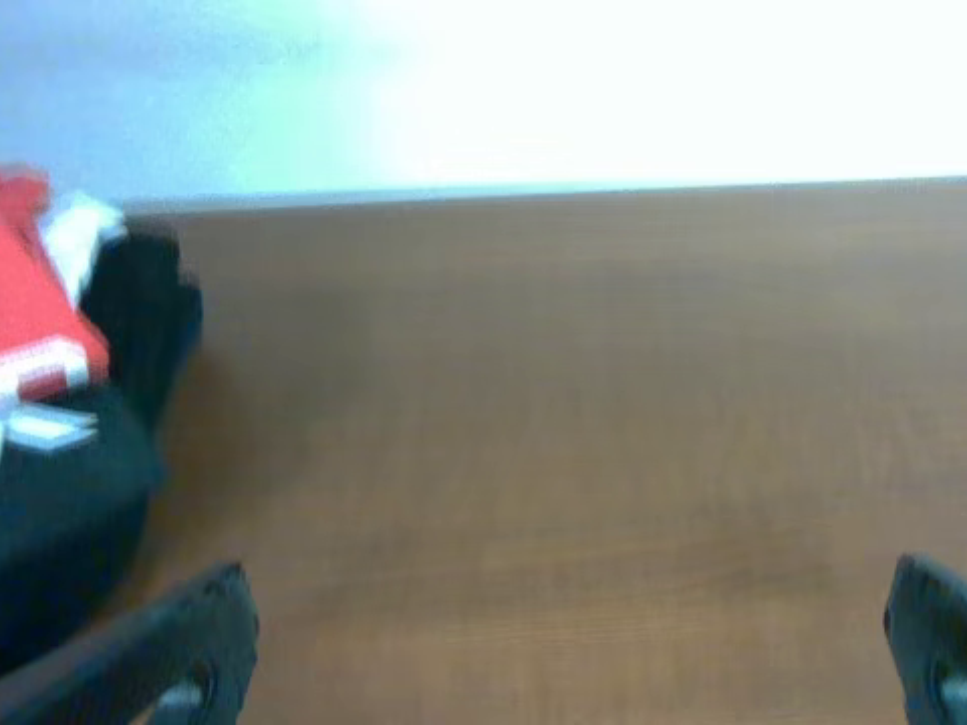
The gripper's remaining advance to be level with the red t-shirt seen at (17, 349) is 13.5 cm.
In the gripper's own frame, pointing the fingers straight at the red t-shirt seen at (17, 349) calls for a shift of 19.6 cm left and 2.3 cm down.
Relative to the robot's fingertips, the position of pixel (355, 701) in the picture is lower.
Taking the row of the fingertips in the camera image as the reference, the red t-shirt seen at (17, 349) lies above it.
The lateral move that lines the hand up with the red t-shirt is 19.6 cm left.
